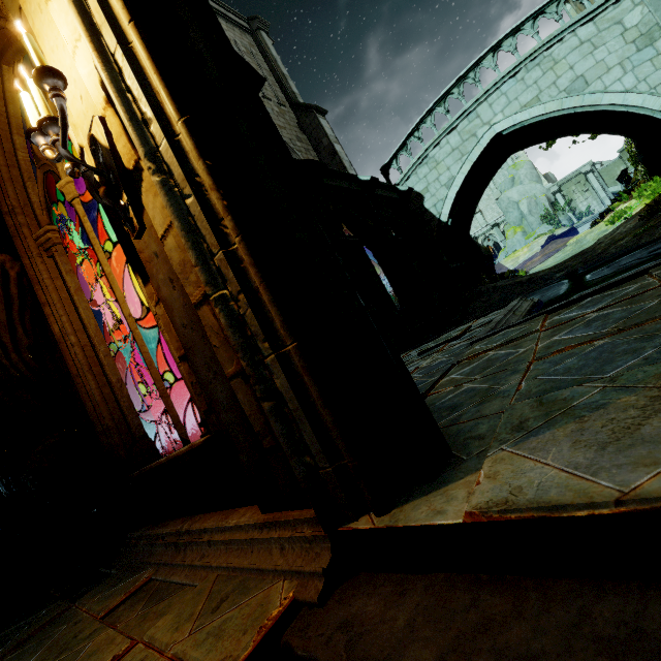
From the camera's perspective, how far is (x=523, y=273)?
48.8 ft

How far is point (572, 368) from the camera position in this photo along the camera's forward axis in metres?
1.67

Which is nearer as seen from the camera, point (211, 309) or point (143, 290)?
point (211, 309)

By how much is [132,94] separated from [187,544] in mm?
2494

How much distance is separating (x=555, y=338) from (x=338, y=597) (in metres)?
2.21

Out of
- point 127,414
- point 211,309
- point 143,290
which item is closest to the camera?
point 211,309

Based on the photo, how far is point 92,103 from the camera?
5.72 feet

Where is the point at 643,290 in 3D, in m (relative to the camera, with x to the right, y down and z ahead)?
(2.25, -0.28, 2.37)

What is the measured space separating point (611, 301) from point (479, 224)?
5083 centimetres

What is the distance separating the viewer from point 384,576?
113 centimetres

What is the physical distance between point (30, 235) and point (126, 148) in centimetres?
288

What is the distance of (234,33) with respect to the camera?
54.6 feet

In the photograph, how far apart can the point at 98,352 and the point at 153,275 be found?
2265 mm

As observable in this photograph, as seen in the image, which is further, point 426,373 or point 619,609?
point 426,373

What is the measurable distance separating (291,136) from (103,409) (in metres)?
16.3

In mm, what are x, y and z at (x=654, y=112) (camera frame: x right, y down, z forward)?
(9827, -6630, 10031)

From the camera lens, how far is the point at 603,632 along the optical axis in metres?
0.65

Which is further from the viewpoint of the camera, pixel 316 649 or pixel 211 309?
pixel 211 309

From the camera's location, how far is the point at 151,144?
1.43 metres

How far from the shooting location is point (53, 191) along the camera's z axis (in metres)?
3.81

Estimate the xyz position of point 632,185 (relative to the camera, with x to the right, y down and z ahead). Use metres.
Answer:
(12.70, -6.10, 13.90)

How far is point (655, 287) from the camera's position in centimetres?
232

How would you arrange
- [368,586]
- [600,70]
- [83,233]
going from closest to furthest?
[368,586]
[83,233]
[600,70]
